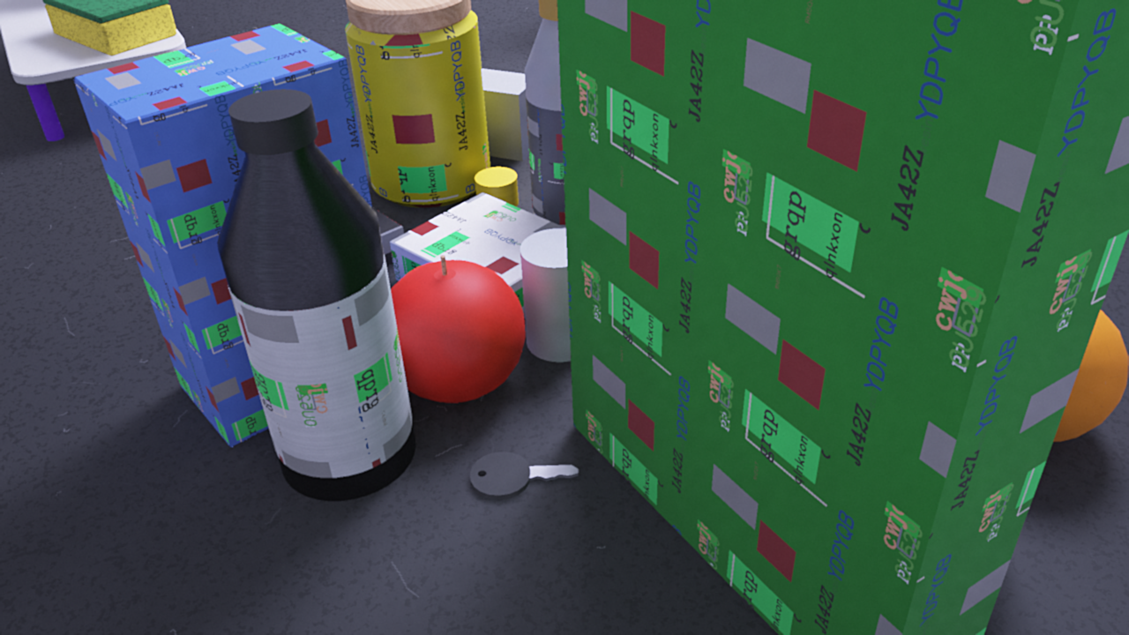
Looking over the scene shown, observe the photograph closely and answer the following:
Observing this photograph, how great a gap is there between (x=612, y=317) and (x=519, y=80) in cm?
34.9

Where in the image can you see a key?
(511,474)

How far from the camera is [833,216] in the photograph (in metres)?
0.261

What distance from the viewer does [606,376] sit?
0.414 meters

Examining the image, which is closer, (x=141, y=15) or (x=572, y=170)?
(x=572, y=170)

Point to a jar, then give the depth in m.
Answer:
(419, 98), 0.596 m

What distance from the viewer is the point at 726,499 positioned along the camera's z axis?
363 mm

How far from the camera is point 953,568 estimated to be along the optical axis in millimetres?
295

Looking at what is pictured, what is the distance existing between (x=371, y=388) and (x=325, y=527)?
67mm

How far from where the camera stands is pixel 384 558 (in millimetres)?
402

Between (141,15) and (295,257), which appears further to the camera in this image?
(141,15)

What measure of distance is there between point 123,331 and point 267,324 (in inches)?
8.50

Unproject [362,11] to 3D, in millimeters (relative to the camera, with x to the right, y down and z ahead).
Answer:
(-122, -184, 575)

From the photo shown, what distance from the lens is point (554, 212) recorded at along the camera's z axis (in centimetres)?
59.0

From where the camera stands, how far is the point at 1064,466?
43.1cm

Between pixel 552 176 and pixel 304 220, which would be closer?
pixel 304 220

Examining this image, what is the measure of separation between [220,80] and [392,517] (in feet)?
0.652

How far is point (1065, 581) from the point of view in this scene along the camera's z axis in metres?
0.380

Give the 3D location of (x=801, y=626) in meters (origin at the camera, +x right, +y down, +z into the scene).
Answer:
(0.086, 0.113, 0.348)
